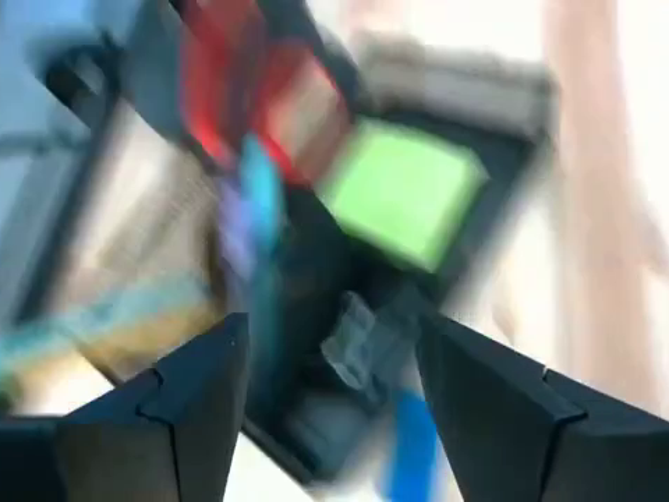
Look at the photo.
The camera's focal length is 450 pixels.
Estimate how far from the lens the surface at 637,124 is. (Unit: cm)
around 24.9 cm

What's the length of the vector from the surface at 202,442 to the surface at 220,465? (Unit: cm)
around 1.4 cm

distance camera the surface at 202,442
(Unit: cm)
around 6.8 cm

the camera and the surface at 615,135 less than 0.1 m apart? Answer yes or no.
no

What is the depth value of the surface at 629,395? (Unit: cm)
around 19.9 cm

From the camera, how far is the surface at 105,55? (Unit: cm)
around 37.6 cm

